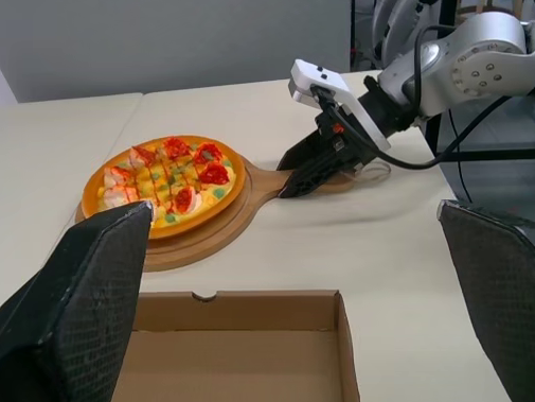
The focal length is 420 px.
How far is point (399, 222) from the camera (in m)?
0.383
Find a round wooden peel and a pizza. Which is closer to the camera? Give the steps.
Round wooden peel: at (179, 250), depth ≈ 38.2 cm
Pizza: at (184, 176), depth ≈ 44.1 cm
Compare the depths: 38.2 < 44.1
Answer: round wooden peel
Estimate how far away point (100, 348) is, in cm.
6.9
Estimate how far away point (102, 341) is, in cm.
7.0
